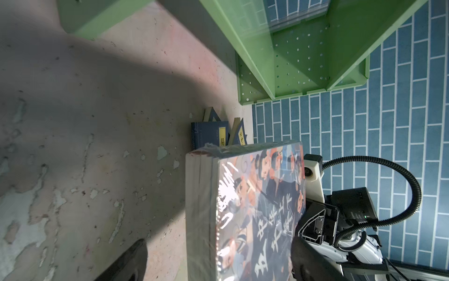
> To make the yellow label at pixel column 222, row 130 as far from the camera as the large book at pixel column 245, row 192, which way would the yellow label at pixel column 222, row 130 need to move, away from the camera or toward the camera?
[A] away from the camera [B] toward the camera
B
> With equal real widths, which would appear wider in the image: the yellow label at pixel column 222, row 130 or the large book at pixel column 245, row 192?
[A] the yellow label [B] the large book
B
